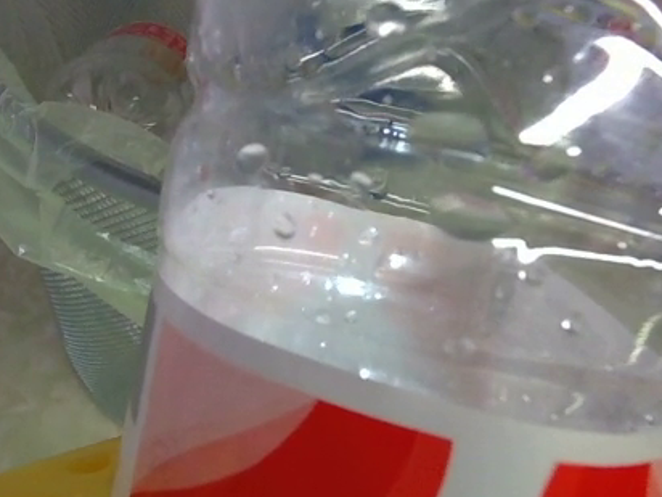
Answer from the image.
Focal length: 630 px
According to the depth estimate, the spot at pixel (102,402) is 40.6 cm from the camera.
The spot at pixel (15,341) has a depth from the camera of 42.9 cm.
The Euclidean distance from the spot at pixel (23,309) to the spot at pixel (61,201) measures 29.8 cm.
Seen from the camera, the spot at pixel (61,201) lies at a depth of 18.3 cm.
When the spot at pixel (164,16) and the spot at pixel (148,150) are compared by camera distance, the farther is the spot at pixel (164,16).
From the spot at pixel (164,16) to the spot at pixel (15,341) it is 23.8 cm.
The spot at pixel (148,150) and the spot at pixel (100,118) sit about 1.8 cm from each other.
